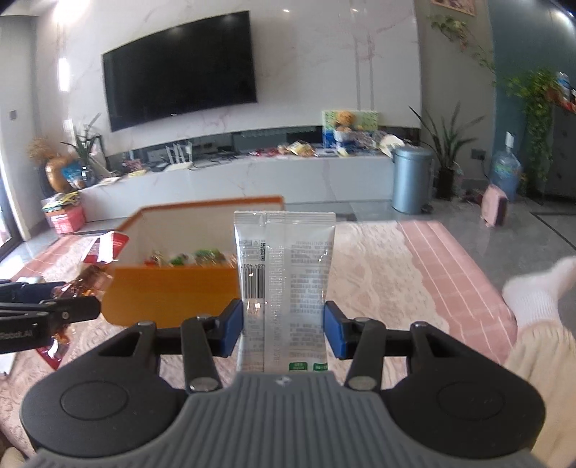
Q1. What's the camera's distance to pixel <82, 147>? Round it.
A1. 67 in

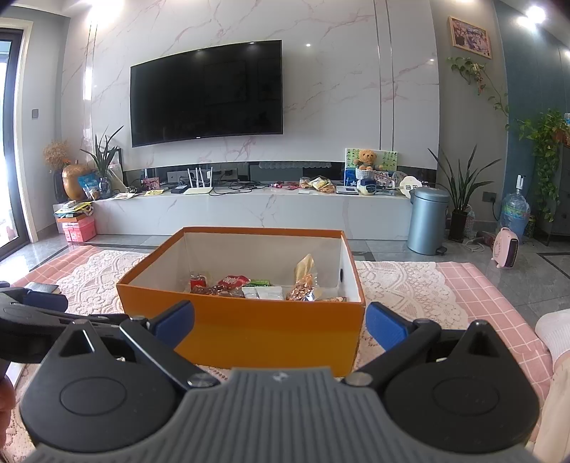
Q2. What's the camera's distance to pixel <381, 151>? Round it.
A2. 68 in

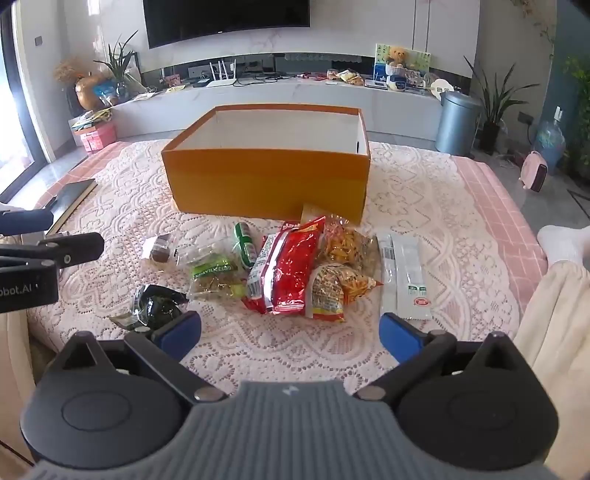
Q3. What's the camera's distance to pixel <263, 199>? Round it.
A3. 15 in

